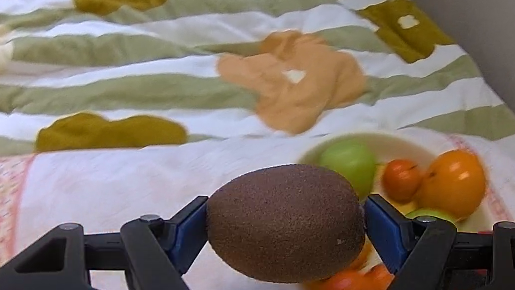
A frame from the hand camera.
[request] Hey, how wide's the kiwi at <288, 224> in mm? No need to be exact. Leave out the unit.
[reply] 61
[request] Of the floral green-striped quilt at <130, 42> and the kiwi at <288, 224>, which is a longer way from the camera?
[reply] floral green-striped quilt
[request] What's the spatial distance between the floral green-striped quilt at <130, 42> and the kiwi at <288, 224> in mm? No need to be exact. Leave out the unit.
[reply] 652
